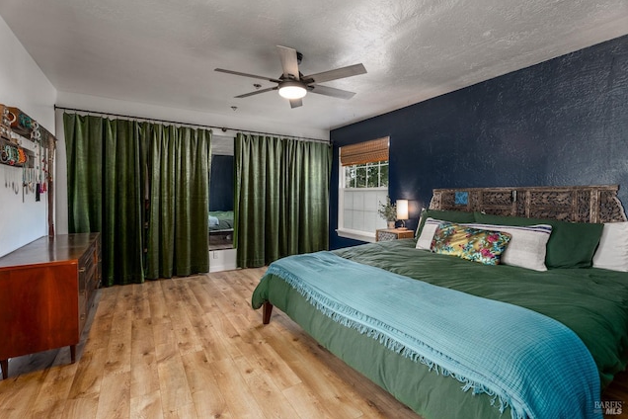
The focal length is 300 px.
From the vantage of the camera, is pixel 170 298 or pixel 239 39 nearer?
pixel 239 39

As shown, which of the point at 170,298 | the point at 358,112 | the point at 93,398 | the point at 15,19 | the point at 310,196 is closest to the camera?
the point at 93,398

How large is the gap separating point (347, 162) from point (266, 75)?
2488 millimetres

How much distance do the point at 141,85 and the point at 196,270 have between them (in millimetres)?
2551

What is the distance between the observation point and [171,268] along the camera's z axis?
4.26 meters

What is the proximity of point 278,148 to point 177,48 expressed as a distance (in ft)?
8.44

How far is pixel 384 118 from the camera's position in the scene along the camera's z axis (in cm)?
458

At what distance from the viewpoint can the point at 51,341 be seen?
6.62ft

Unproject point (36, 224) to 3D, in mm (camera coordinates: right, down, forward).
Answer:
(-2653, 146, 2900)

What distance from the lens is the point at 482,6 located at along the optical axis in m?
2.02

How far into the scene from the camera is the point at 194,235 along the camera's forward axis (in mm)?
4467

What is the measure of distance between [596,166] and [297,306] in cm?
271

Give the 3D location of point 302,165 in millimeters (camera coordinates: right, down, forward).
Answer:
(-199, -767, 5319)

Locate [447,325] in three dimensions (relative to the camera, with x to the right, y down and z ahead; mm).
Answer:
(601, 521, 1371)

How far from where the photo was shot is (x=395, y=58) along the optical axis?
2.78 metres

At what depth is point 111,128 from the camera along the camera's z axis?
3.87 m

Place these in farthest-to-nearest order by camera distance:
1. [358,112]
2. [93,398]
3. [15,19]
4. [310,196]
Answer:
1. [310,196]
2. [358,112]
3. [15,19]
4. [93,398]

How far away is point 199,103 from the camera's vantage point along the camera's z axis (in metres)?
4.13

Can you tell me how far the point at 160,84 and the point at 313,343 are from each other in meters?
3.18

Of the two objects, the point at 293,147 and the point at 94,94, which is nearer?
the point at 94,94

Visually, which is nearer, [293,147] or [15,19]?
[15,19]

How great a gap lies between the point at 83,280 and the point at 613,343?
3.27m

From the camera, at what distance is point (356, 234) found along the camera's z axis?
5085 millimetres
